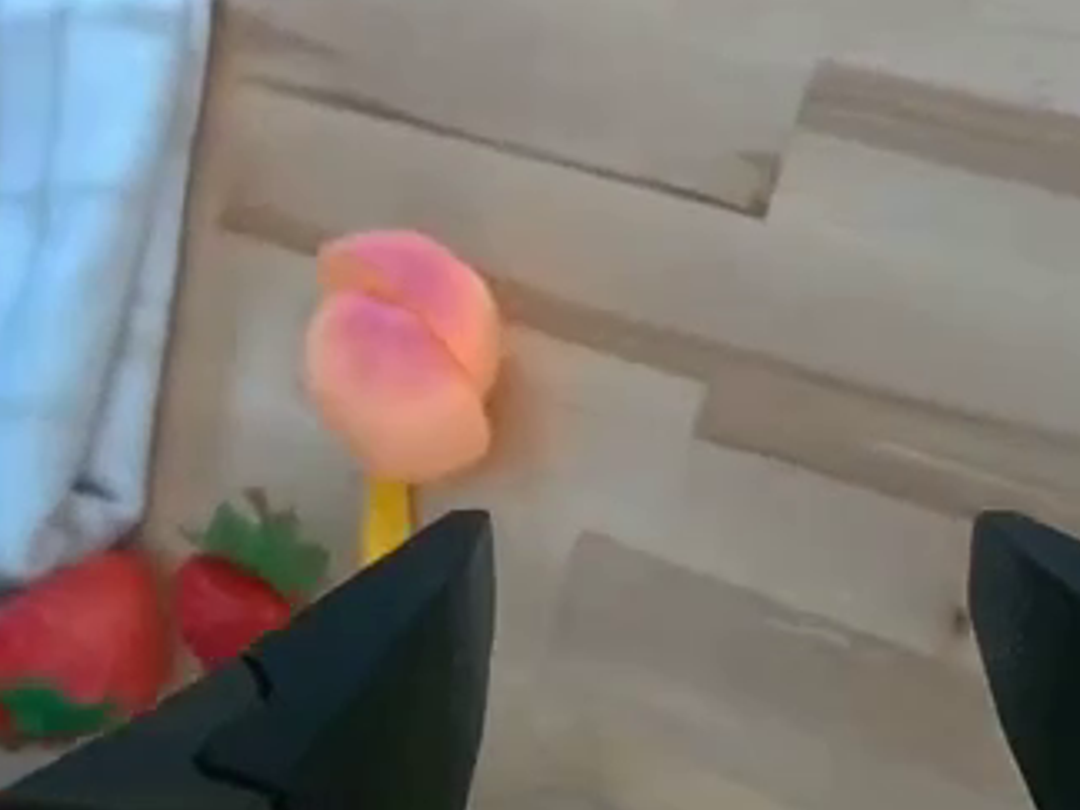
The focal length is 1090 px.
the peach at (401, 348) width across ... 4.6 cm
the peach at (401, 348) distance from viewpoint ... 24.9 cm
